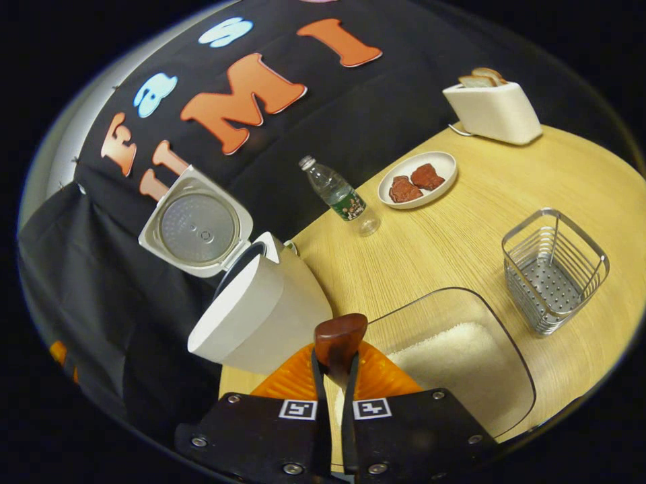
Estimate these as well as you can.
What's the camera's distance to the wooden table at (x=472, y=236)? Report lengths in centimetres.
roughly 25.6 cm

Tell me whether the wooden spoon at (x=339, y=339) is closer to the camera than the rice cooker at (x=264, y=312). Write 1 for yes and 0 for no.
1

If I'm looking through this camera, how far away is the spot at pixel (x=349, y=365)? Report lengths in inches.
roughly 4.2 in

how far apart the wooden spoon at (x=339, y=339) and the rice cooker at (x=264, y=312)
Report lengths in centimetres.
roughly 16.6 cm

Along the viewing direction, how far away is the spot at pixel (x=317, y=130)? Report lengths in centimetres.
roughly 58.8 cm

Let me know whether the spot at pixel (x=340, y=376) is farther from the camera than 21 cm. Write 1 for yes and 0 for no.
0

